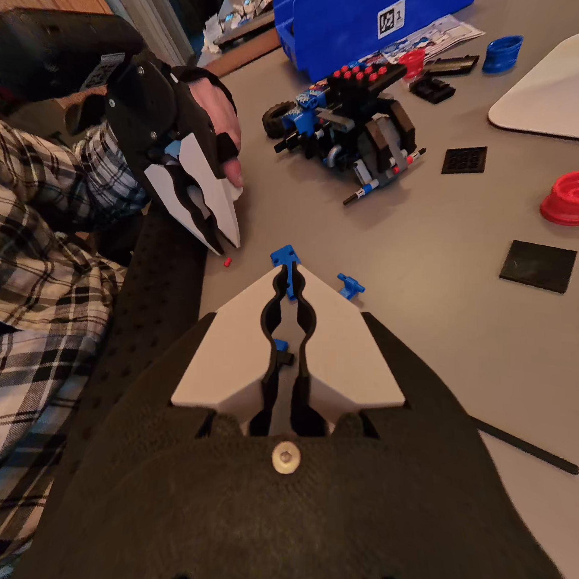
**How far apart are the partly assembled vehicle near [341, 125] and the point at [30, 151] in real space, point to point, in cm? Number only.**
37.2

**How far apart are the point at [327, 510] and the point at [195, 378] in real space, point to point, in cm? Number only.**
4.5

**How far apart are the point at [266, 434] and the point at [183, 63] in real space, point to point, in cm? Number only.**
560.2

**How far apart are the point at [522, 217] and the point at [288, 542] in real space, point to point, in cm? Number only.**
23.9

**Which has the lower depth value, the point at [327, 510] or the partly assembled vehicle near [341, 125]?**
point at [327, 510]

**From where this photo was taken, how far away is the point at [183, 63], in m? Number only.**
3.945

